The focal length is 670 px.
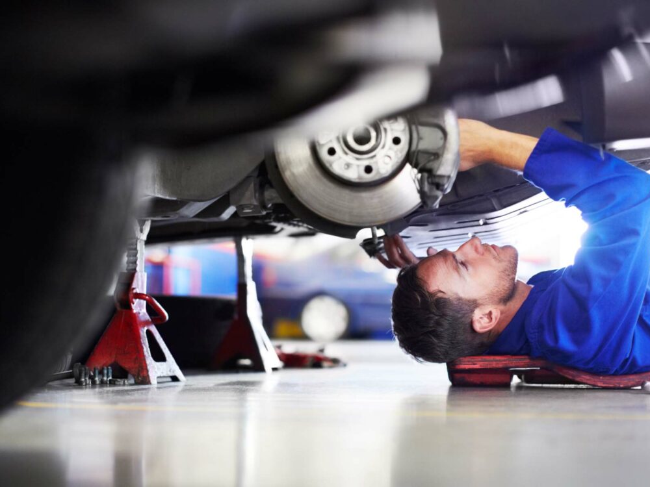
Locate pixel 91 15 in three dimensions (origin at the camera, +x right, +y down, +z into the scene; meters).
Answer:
(-0.11, -0.11, 0.33)

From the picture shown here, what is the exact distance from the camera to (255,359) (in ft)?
7.32

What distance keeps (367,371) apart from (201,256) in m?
2.94

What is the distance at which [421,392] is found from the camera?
140 centimetres

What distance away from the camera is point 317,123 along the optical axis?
438 mm

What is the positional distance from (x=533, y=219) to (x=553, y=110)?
23.1 inches

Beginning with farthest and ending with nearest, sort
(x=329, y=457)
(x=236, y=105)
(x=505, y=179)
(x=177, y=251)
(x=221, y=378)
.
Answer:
(x=177, y=251)
(x=221, y=378)
(x=505, y=179)
(x=329, y=457)
(x=236, y=105)

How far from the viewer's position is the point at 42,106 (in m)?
0.37

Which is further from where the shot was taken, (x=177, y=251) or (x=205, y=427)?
(x=177, y=251)

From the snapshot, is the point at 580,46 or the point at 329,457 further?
the point at 329,457

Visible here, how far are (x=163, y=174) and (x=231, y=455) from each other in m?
0.80

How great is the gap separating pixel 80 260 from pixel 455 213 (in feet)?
4.38

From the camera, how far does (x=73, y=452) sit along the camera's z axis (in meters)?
0.64

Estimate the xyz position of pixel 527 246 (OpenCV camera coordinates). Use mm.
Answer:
(666, 10, 2211)

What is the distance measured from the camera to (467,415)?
0.93 metres

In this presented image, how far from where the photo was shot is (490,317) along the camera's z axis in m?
1.56

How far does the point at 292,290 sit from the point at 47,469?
16.4ft

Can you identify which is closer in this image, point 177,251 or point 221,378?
point 221,378

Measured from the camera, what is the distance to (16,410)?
104 centimetres

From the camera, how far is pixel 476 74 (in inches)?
19.1

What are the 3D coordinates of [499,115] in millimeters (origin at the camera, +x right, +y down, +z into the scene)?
(280, -206, 1078)

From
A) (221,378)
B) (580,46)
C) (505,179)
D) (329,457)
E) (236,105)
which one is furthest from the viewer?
(221,378)

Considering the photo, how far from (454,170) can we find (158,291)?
3.43 meters
